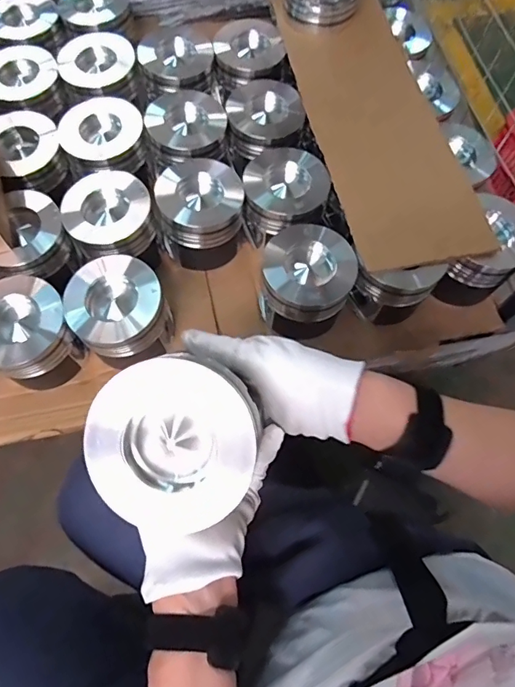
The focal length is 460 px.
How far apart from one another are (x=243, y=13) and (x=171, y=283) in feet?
1.90

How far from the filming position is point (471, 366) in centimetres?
91.1

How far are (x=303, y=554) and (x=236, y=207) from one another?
0.41 metres

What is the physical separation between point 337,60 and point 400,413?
548 millimetres

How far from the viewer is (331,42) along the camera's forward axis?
2.225ft

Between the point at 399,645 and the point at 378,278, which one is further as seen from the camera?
the point at 378,278

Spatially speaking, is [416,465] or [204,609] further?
[416,465]

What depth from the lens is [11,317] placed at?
0.52 metres

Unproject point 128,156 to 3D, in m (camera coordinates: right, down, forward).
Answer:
(-0.180, -0.260, 0.634)

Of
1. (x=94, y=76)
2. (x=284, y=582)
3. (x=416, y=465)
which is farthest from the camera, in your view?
(x=94, y=76)

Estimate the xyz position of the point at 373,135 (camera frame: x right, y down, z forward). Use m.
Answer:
(0.146, -0.263, 0.593)

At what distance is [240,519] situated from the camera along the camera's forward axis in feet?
1.17

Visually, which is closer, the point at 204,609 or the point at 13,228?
the point at 204,609

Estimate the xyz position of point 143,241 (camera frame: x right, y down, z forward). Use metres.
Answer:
(-0.153, -0.137, 0.611)

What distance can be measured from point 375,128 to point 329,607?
54.7cm

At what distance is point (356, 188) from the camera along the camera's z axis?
580 millimetres

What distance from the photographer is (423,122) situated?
620mm

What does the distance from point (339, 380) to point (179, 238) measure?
345 millimetres

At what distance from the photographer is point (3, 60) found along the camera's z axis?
0.65 m

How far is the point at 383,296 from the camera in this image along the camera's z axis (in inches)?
22.62

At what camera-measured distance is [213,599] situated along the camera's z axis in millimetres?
315

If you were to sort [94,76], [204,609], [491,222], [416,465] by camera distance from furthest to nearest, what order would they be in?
[94,76] → [491,222] → [416,465] → [204,609]

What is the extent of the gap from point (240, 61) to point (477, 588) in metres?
0.73
